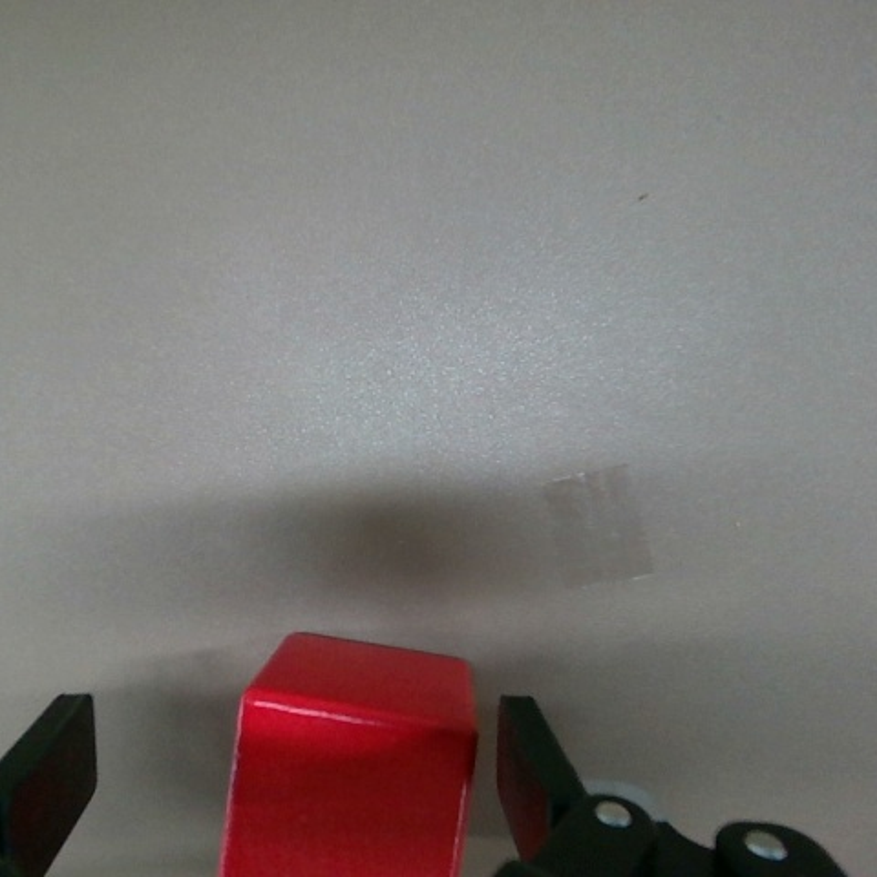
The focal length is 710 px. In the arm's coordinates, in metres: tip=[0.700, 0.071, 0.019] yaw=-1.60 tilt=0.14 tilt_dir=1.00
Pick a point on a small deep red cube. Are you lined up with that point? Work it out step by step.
Small deep red cube: pixel (353, 757)
Where the gripper would land: (297, 714)
Error right in the image ≈ 0.015 m
Error up in the image ≈ -0.002 m
Image right, in the arm's axes = (cos(yaw), sin(yaw)) = (cos(-1.60), sin(-1.60)) = (-0.029, -1.000)
Image up, in the arm's axes = (-sin(yaw), cos(yaw)) = (1.000, -0.029)
Move = error right * image right + error up * image up = 0.015 * (-0.029, -1.000) + (-0.002) * (1.000, -0.029) = (-0.002, -0.015) m
Target = tip + move = (0.700, 0.071) + (-0.002, -0.015) = (0.698, 0.056) m
Distance to move = sqrt((-0.002)^2 + (-0.015)^2) = 0.015 m
Lined up (within 0.02 m)? 0.015 < 0.02, so yes
